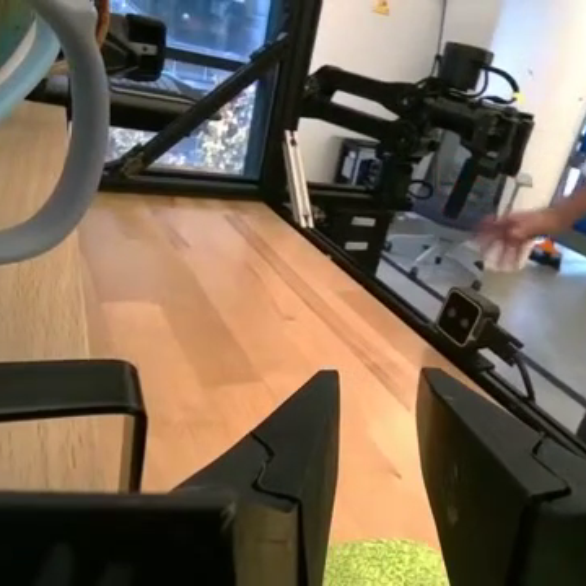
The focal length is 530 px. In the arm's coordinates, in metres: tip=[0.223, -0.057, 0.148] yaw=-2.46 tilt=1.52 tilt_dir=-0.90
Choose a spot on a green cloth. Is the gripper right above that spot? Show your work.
Green cloth: pixel (380, 562)
Where the gripper would land: below the picture
Error right in the picture ≈ 0.043 m
Error up in the picture ≈ 0.078 m
Picture right, in the arm's axes = (cos(yaw), sin(yaw)) = (cos(-2.46), sin(-2.46)) = (-0.777, -0.630)
Picture up, in the arm's axes = (-sin(yaw), cos(yaw)) = (0.630, -0.777)
Move = error right × picture right + error up × picture up = 0.043 × (-0.777, -0.630) + 0.078 × (0.630, -0.777) = (0.016, -0.088) m
Goal = tip + move = (0.223, -0.057) + (0.016, -0.088) = (0.239, -0.145) m
Length of the move = √(0.016² + (-0.088)²) = 0.089 m
Lined up (within 0.02 m)? 0.089 ≥ 0.02, so no
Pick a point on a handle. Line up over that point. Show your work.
Handle: pixel (18, 243)
Where the gripper would land: below the picture
Error right in the picture ≈ -0.083 m
Error up in the picture ≈ 0.018 m
Picture right, in the arm's axes = (cos(yaw), sin(yaw)) = (cos(-2.46), sin(-2.46)) = (-0.777, -0.630)
Picture up, in the arm's axes = (-sin(yaw), cos(yaw)) = (0.630, -0.777)
Move = error right × picture right + error up × picture up = -0.083 × (-0.777, -0.630) + 0.018 × (0.630, -0.777) = (0.076, 0.038) m
Goal = tip + move = (0.223, -0.057) + (0.076, 0.038) = (0.299, -0.019) m
Length of the move = √(0.076² + 0.038²) = 0.085 m
Lined up before the move (within 0.02 m)? 0.085 ≥ 0.02, so no
